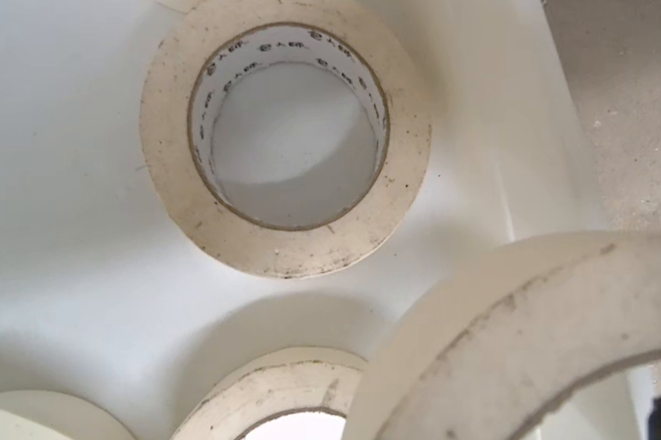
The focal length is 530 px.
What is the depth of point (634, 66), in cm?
28.3
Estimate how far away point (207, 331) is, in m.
0.24
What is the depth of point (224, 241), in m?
0.20
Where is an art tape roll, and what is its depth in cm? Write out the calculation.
Location: (267, 23)
Edge pixels: (156, 189), (414, 68)
Size in the image = √((414 - 156)² + (189 - 68)²) = 285 px
True size ≈ 11.3 cm
Distance from the camera = focal length × true size / size in the image = 530 × 11.3 / 285 = 21.0 cm
